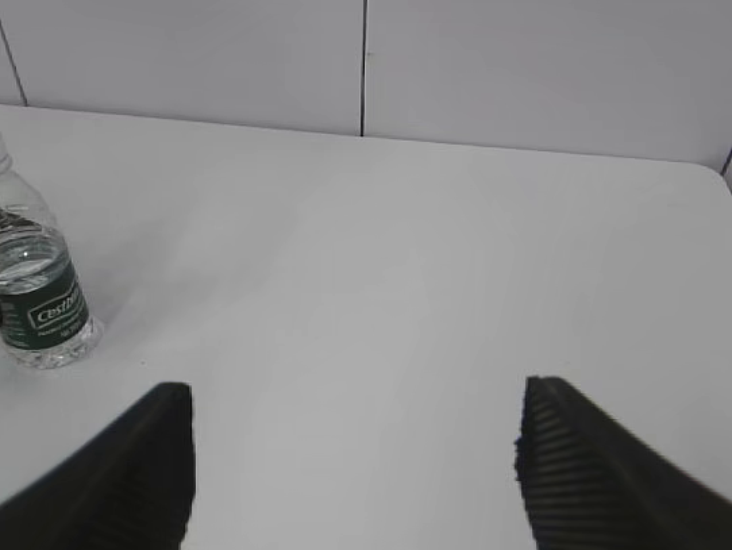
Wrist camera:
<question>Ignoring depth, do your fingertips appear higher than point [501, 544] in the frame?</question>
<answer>yes</answer>
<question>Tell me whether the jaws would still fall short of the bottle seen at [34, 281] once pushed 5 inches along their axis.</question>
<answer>yes</answer>
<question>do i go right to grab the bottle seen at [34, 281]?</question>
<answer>no</answer>
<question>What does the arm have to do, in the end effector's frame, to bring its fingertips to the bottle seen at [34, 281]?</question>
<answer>left by 8.1 inches, down by 3.9 inches, forward by 11.8 inches</answer>
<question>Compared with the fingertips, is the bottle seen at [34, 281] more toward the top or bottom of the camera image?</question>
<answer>top</answer>
